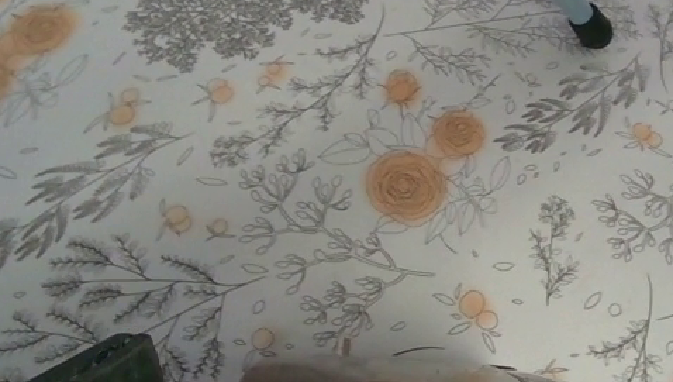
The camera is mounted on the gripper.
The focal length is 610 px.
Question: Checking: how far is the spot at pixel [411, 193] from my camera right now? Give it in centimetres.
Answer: Approximately 29.9 centimetres

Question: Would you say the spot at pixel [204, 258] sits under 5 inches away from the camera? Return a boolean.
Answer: False

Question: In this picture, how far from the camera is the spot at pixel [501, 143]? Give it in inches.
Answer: Approximately 12.2 inches

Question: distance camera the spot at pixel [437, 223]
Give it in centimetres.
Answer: Approximately 29.3 centimetres

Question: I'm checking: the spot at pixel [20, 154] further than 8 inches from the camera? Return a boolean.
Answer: True

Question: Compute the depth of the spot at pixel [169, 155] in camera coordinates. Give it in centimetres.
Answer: Approximately 30.6 centimetres

